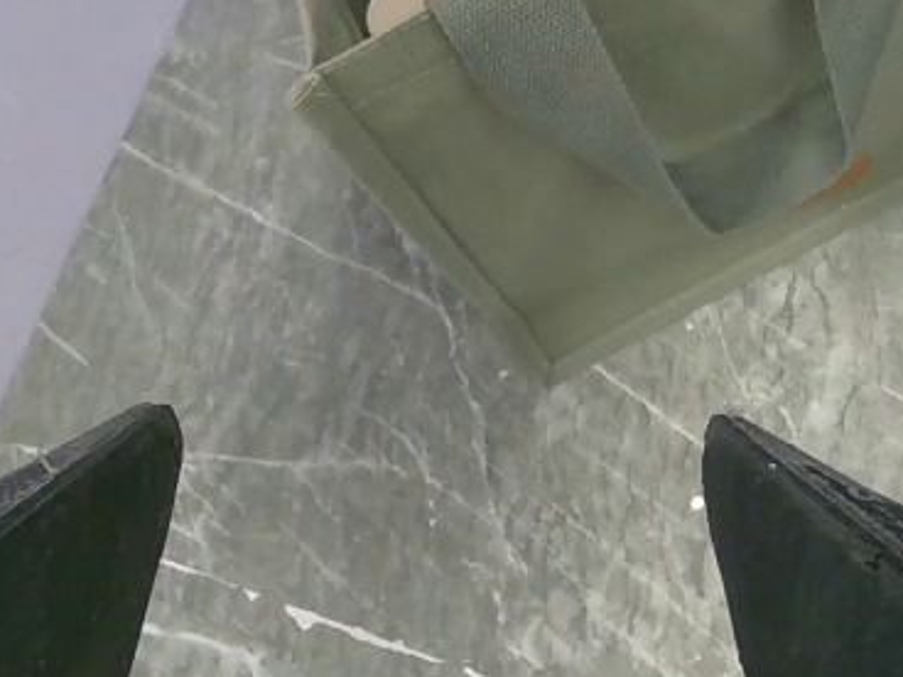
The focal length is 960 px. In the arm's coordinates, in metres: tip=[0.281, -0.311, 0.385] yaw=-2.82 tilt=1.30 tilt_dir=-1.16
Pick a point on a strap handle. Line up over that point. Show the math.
Strap handle: at (516, 23)
Where the gripper would land: (713, 644)
Error right in the image ≈ -0.010 m
Error up in the image ≈ 0.149 m
Image right, in the arm's axes = (cos(yaw), sin(yaw)) = (cos(-2.82), sin(-2.82)) = (-0.949, -0.316)
Image up, in the arm's axes = (-sin(yaw), cos(yaw)) = (0.316, -0.949)
Move = error right · image right + error up · image up = -0.010 · (-0.949, -0.316) + 0.149 · (0.316, -0.949) = (0.057, -0.138) m
Target = tip + move = (0.281, -0.311) + (0.057, -0.138) = (0.338, -0.449) m
Distance to move = √(0.057² + (-0.138)²) = 0.149 m
Lined up already (within 0.02 m)? 0.149 ≥ 0.02, so no
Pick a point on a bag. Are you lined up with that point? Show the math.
Bag: at (676, 87)
Where the gripper would land: (713, 644)
Error right in the image ≈ 0.027 m (as if seen from straight overhead; perspective puts the point's pixel left of the landing spot)
Error up in the image ≈ 0.170 m
Image right, in the arm's axes = (cos(yaw), sin(yaw)) = (cos(-2.82), sin(-2.82)) = (-0.949, -0.316)
Image up, in the arm's axes = (-sin(yaw), cos(yaw)) = (0.316, -0.949)
Move = error right · image right + error up · image up = 0.027 · (-0.949, -0.316) + 0.170 · (0.316, -0.949) = (0.028, -0.170) m
Target = tip + move = (0.281, -0.311) + (0.028, -0.170) = (0.309, -0.481) m
Distance to move = √(0.028² + (-0.170)²) = 0.172 m
Lined up (within 0.02 m)? 0.172 ≥ 0.02, so no
